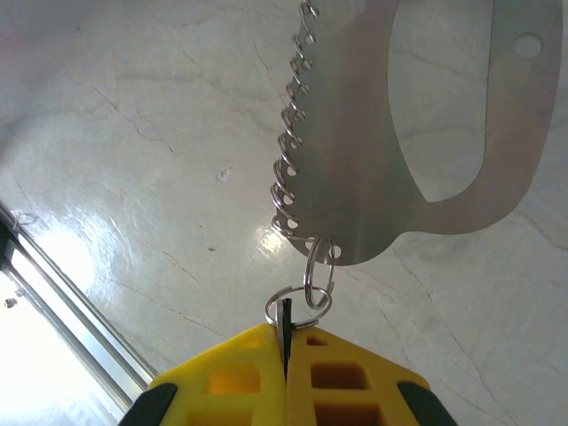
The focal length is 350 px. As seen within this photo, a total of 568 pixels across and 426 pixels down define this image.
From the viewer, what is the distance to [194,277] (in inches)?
8.63

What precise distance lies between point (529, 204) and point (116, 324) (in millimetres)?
273

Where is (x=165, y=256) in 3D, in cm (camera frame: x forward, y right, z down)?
(22.7, -7.5, 2.8)

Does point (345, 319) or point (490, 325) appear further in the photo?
point (345, 319)

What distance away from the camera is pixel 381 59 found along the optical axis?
143 millimetres

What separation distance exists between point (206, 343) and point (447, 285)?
6.00 inches

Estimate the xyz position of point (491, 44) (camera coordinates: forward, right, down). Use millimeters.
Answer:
(129, 79, -63)

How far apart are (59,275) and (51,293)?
0.078 ft

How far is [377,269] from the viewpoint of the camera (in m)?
0.166

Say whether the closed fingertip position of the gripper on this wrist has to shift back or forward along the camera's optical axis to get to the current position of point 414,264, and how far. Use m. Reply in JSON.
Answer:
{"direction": "forward", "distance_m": 0.066}

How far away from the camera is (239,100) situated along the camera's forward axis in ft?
0.589

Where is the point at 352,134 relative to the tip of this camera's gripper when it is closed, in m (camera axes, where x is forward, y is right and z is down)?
(0.046, 0.028, -0.067)

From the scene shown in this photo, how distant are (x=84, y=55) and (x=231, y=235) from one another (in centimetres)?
15.1

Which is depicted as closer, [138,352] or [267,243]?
[267,243]

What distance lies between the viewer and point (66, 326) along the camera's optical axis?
29.8 centimetres

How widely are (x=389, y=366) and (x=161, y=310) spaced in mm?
203

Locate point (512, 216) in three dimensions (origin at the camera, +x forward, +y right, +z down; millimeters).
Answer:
(137, 92, 1)

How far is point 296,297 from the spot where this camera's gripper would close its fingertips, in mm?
98

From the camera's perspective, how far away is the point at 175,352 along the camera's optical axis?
0.243 meters

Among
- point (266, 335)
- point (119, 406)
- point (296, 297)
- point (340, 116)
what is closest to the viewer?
point (266, 335)

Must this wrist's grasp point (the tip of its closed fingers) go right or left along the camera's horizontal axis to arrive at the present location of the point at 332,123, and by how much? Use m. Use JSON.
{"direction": "right", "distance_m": 0.019}

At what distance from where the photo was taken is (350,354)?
0.073m

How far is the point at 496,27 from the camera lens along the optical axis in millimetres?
127

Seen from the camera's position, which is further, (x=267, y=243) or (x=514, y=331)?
(x=267, y=243)

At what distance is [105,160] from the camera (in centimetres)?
23.3

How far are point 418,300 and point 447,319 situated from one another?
0.015 meters

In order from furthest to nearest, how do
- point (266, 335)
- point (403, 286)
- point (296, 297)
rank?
point (296, 297) > point (403, 286) > point (266, 335)
